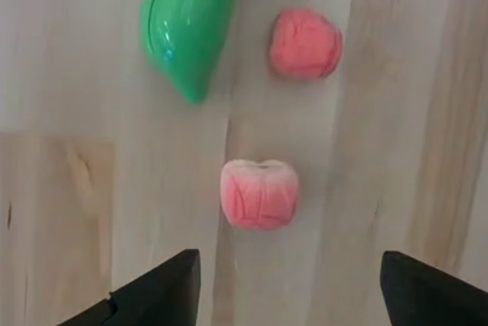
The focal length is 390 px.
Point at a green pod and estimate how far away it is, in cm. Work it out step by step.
Location: (188, 3)
Endpoints: (141, 21), (223, 42)
Apparent span = √((223 − 141)² + (42 − 21)²) = 85 px
True span ≈ 2.8 cm
Distance from the camera = focal length × true span ÷ apparent span = 390 × 2.8 ÷ 85 = 12.8 cm
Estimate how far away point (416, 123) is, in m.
0.176
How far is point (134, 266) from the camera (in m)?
0.164
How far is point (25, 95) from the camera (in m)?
0.141
